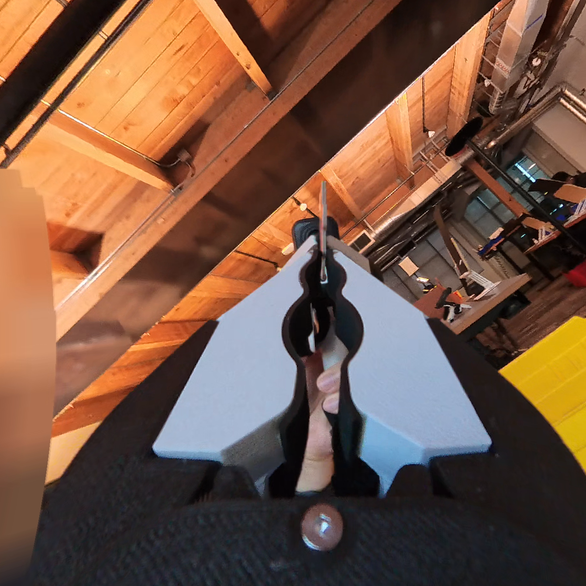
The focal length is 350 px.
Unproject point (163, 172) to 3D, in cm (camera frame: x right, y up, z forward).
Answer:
(-120.6, 116.0, 348.6)

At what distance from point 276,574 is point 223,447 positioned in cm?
2.4

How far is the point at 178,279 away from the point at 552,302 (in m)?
4.503

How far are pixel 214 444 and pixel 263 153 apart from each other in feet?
11.384

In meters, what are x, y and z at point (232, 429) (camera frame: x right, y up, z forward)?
(-0.011, -0.026, 0.070)

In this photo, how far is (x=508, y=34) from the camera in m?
3.842

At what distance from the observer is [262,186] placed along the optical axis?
338.3 centimetres

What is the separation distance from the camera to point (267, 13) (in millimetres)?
2747

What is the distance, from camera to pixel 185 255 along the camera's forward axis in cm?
380.8

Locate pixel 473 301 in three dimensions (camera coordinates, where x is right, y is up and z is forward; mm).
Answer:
(1123, -51, 2067)

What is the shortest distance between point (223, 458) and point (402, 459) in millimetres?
33

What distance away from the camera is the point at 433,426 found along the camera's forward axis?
0.217 feet

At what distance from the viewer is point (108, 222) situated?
3582 mm

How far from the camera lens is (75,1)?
175.4 centimetres

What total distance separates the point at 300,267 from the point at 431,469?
7.3cm

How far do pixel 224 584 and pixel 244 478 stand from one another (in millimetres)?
15

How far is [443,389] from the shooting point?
0.240 feet

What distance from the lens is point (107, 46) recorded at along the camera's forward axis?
76.36 inches
